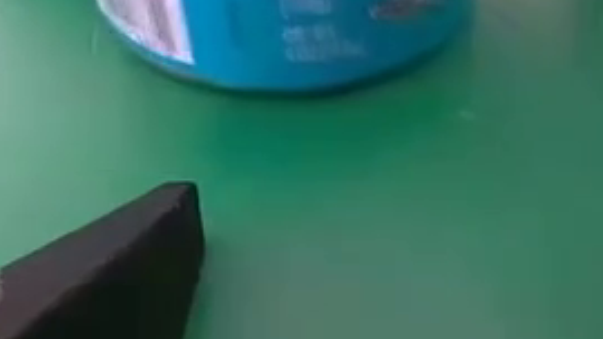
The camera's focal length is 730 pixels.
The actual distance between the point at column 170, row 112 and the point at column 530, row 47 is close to 7.4 cm.
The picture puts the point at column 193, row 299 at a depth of 11.2 cm.
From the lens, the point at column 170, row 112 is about 13.9 cm away.
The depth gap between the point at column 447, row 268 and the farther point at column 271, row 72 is 2.2 cm.
